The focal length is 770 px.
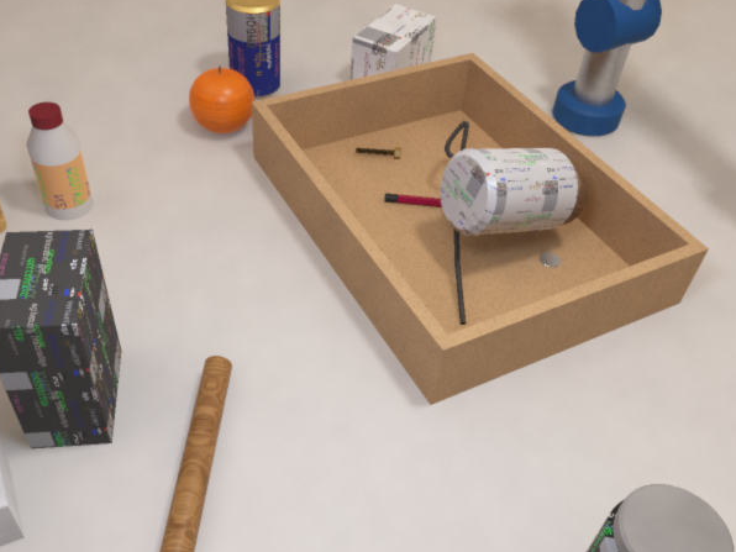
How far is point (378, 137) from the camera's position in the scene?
0.961 metres

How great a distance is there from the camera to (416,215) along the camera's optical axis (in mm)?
858

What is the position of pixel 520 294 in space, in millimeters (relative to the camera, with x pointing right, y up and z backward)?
(154, -19, -781)

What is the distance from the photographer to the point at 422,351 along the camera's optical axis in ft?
2.159

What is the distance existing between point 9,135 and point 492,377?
0.638 metres

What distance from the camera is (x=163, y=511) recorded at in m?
0.583

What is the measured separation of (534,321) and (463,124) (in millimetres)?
300

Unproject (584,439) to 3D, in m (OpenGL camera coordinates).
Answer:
(0.187, -0.140, -0.663)

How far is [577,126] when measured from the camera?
0.993 metres

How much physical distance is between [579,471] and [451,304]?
0.672ft

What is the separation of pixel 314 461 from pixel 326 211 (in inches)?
10.02

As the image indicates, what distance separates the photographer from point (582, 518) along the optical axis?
608mm

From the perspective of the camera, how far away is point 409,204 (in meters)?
0.869

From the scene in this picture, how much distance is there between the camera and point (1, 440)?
0.601 metres

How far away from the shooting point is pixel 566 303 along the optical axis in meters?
0.674

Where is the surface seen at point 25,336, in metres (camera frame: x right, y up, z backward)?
(-0.236, -0.041, -0.522)

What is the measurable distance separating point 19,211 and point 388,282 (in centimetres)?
42.2
